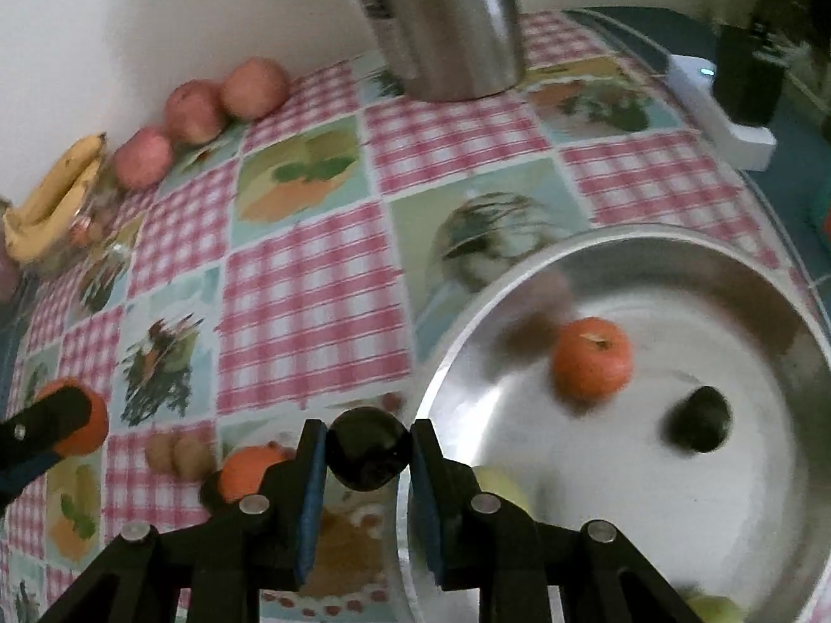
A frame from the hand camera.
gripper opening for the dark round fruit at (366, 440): 1 inch
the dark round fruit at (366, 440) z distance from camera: 4 inches
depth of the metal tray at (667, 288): 6 inches
